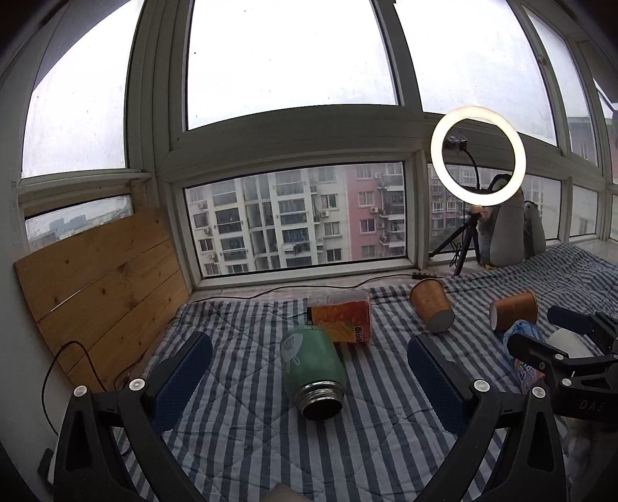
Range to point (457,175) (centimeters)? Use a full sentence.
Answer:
Point (457,175) lies at roughly 55.1 centimeters from the camera.
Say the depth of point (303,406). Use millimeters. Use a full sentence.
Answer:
The distance from the camera to point (303,406) is 224 millimeters.
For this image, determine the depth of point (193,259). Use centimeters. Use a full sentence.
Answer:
Point (193,259) has a depth from the camera of 66.7 centimeters.
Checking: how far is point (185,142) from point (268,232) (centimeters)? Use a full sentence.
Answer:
Point (185,142) and point (268,232) are 35.8 centimeters apart.
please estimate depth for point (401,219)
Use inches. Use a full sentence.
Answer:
Point (401,219) appears at a camera distance of 26.0 inches.
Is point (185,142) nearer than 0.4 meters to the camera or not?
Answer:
No.
